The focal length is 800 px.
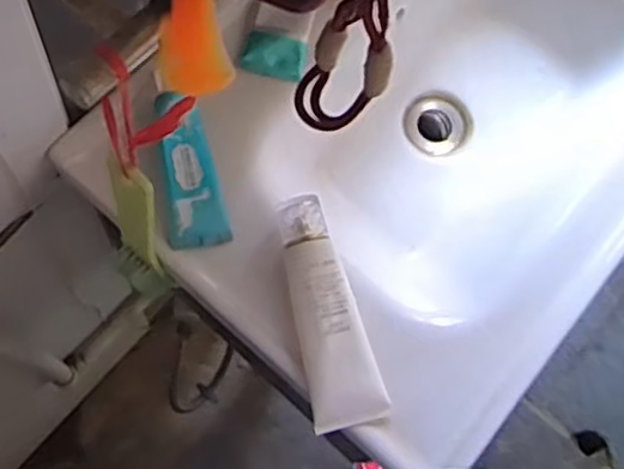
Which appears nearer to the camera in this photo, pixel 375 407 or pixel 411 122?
pixel 375 407

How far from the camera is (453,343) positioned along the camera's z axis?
64.4 cm

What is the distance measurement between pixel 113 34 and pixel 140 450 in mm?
1129

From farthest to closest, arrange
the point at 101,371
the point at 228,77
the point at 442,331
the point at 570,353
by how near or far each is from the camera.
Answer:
the point at 570,353 > the point at 101,371 > the point at 442,331 > the point at 228,77

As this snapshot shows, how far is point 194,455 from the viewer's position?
1.41 meters

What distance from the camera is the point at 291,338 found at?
1.979ft

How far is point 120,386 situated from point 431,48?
0.85 meters

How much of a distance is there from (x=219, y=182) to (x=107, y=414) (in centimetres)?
85.4

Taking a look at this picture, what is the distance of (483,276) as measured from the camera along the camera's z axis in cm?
68.6

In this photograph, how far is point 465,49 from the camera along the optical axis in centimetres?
80.7

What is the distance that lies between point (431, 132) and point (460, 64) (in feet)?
0.27

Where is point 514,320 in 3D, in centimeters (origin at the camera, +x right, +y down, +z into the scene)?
(15.5, 6.6, 63.7)

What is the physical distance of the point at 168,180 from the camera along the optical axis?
1.989ft

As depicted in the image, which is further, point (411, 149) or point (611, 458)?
point (611, 458)

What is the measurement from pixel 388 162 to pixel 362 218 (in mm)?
68

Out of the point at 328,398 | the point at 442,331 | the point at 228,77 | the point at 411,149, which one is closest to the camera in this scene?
the point at 228,77

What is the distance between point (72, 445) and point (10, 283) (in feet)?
1.82

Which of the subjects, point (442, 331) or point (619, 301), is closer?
point (442, 331)

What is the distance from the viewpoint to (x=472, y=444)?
0.60 meters

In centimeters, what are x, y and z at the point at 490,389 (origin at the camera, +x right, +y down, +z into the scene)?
(13.3, 11.5, 62.1)

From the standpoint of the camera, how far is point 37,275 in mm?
885

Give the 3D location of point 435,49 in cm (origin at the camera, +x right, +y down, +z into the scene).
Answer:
(12.5, -18.8, 81.7)

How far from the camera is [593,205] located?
68.6 centimetres
